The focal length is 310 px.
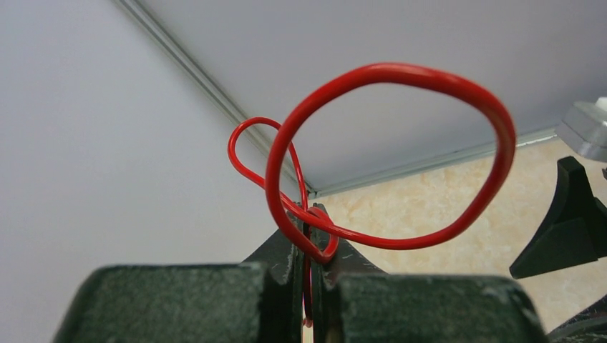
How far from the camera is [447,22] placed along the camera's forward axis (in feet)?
1.734

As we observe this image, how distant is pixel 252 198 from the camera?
0.761 metres

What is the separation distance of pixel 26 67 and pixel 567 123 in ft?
2.109

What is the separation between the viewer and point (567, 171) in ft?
0.776

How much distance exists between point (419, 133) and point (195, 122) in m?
0.508

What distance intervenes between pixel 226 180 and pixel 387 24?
0.462m

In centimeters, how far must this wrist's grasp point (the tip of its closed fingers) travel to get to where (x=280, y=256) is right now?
6.3

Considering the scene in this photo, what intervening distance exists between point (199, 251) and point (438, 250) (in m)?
0.454

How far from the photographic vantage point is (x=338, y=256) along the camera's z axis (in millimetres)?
88

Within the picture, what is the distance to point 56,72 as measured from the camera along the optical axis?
18.73 inches

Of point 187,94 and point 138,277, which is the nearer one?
point 138,277

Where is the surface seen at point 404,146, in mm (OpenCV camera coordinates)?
(236, -61, 757)

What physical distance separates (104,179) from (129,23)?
324 millimetres

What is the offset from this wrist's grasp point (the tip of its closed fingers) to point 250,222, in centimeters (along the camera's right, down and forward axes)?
(-13.7, 10.2, 58.7)

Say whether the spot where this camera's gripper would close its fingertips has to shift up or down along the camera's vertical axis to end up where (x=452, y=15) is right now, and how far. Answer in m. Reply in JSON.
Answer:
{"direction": "up", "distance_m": 0.284}

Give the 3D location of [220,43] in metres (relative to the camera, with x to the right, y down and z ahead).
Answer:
(-0.183, -0.268, 0.641)

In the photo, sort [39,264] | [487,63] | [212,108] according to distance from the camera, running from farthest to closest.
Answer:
[212,108], [487,63], [39,264]

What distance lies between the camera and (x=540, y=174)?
549 mm

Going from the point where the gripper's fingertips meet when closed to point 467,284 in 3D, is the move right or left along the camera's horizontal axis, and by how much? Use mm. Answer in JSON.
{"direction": "right", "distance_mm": 17}

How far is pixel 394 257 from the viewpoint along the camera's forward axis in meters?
0.608

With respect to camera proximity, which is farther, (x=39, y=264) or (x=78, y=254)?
(x=78, y=254)

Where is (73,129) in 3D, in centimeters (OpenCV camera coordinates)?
(-36.5, -6.5, 47.5)

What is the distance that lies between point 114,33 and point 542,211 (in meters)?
0.823

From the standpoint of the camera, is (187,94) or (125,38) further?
(187,94)

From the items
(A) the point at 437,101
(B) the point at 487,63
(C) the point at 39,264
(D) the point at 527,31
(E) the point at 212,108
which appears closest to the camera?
(C) the point at 39,264

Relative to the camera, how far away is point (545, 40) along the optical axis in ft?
1.708

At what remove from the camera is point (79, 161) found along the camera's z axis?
1.547 ft
